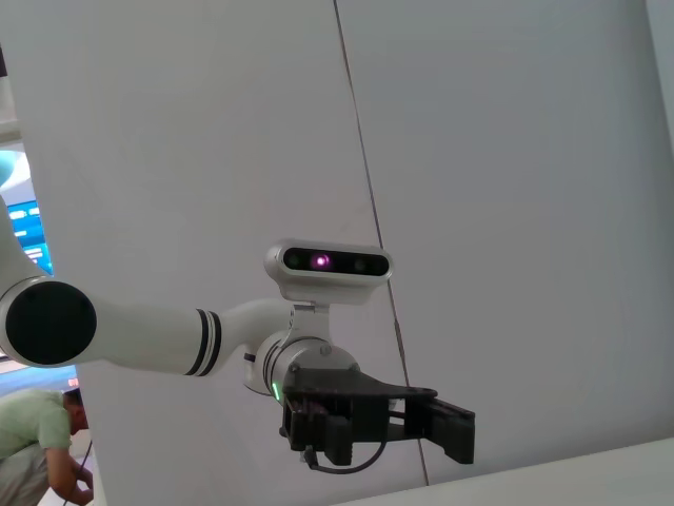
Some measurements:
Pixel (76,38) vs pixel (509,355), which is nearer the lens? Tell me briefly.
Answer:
Pixel (76,38) is closer to the camera.
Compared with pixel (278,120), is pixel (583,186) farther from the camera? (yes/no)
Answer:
Yes.
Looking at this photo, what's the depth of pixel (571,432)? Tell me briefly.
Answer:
Close to 30.1 inches.
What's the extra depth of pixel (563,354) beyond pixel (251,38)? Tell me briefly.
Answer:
Looks like 4.6 inches.
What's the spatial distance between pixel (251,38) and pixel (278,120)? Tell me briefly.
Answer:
Approximately 3.3 inches.
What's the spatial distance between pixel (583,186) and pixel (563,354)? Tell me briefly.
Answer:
Close to 7.8 inches.
